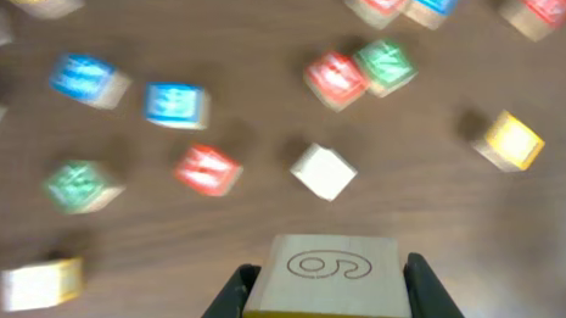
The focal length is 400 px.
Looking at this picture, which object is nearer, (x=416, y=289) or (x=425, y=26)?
(x=416, y=289)

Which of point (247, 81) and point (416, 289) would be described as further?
point (247, 81)

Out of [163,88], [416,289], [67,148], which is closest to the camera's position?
[416,289]

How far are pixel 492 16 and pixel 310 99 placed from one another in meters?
0.189

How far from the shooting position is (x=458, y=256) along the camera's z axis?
0.329 m

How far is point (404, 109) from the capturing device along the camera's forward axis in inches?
13.55

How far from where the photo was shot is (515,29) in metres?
0.345

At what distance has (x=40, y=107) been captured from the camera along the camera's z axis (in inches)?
14.23

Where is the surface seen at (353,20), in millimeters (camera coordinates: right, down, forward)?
(65, -128, 355)

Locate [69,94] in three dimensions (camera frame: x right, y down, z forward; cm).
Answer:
(-17.8, -5.5, 34.8)

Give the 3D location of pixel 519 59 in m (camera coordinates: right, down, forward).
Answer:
(0.219, -0.093, 0.343)

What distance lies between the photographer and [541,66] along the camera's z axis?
1.118ft

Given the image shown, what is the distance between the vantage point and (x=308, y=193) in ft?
1.116

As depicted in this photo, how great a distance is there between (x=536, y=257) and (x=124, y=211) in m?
0.356

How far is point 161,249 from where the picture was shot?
344 millimetres

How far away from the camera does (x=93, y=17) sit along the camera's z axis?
1.206 feet

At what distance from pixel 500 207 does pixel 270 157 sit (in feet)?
0.678

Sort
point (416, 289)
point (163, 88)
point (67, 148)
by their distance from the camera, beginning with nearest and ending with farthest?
1. point (416, 289)
2. point (163, 88)
3. point (67, 148)

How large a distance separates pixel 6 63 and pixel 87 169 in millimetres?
134

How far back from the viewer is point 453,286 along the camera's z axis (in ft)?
1.073

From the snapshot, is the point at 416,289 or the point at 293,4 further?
the point at 293,4

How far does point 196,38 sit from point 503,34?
0.929ft

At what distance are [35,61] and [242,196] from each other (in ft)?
0.719
